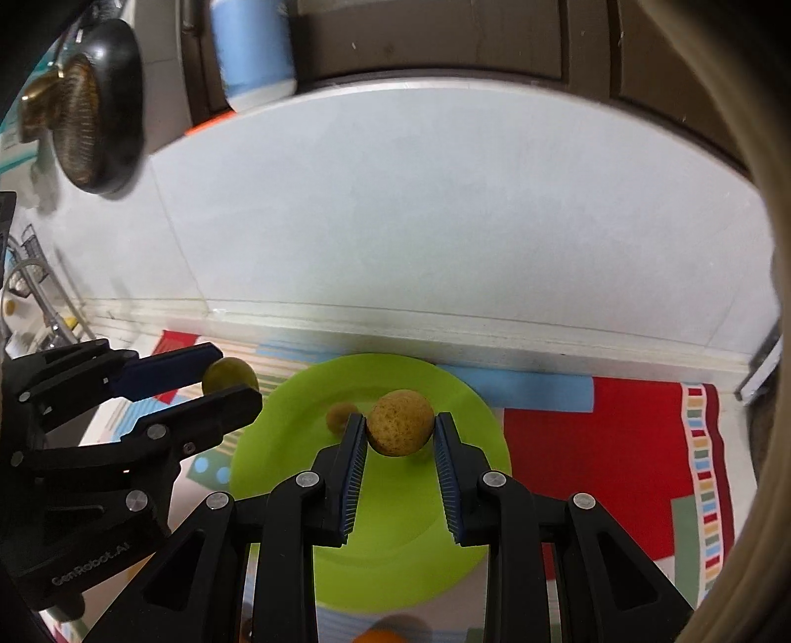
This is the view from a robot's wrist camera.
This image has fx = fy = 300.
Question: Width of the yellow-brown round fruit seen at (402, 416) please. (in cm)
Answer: 2.5

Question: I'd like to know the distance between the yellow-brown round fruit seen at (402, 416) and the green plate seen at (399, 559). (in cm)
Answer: 13.2

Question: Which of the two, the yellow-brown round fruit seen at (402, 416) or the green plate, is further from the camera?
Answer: green plate

